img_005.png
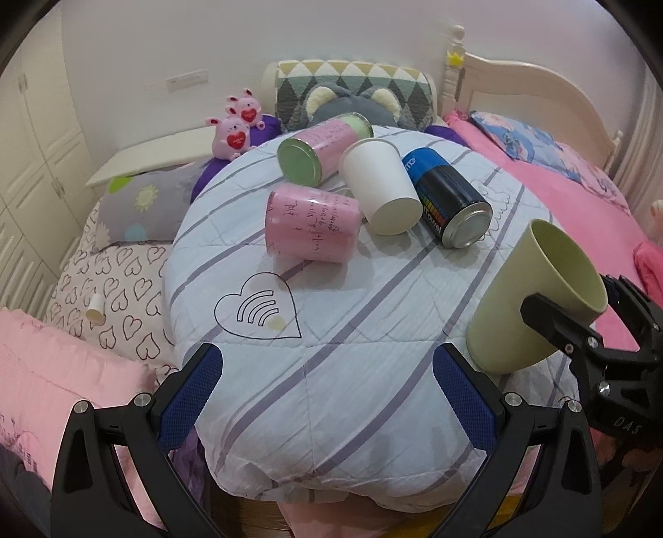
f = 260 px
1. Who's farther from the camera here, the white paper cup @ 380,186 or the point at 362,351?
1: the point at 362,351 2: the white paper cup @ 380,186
2
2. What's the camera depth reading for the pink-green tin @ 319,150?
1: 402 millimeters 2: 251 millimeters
2
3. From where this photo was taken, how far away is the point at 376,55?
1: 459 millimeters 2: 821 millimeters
2
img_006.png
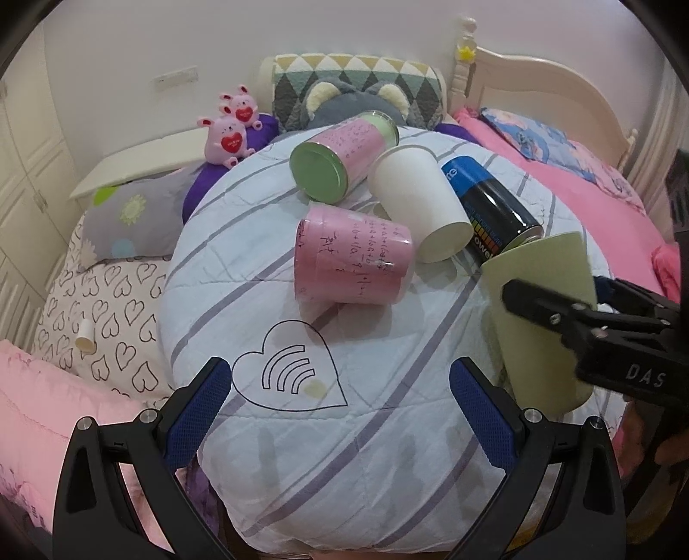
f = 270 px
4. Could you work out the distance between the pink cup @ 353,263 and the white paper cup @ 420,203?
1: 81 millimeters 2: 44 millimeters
1
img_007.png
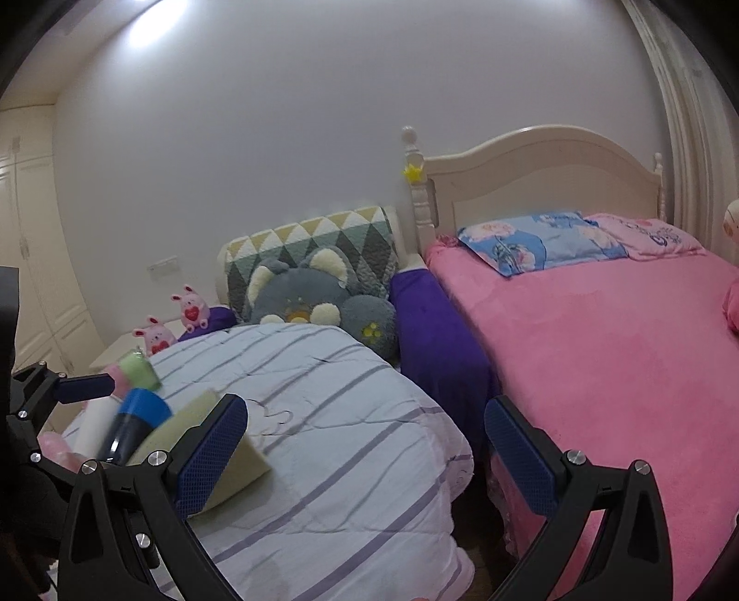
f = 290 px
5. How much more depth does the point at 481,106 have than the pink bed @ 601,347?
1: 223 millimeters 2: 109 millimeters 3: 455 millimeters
3
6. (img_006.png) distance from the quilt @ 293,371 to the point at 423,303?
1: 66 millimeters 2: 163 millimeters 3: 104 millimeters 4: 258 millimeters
3
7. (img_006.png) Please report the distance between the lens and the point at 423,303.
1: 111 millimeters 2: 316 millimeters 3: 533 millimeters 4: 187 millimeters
4
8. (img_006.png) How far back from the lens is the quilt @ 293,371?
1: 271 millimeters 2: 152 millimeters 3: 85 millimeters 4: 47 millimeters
2
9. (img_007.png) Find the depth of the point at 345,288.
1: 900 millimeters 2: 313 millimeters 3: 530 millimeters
1
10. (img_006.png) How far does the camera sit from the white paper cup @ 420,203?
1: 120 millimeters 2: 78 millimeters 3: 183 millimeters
3
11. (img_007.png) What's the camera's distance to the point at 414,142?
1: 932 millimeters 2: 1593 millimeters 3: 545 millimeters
1
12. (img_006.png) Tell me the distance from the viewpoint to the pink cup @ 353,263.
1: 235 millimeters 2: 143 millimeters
2
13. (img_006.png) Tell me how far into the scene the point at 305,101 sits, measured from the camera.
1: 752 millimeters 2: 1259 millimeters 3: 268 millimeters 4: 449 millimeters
1
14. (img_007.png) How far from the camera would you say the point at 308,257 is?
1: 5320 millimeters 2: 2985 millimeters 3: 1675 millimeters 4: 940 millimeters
4
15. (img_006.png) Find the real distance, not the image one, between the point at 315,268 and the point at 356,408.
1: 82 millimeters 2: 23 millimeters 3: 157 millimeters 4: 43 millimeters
1
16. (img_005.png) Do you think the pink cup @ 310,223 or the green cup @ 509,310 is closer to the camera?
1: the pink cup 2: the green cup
2
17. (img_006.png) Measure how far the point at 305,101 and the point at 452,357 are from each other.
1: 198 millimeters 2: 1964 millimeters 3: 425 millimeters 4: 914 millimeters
4
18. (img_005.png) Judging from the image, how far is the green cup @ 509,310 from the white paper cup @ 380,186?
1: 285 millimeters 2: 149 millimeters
2
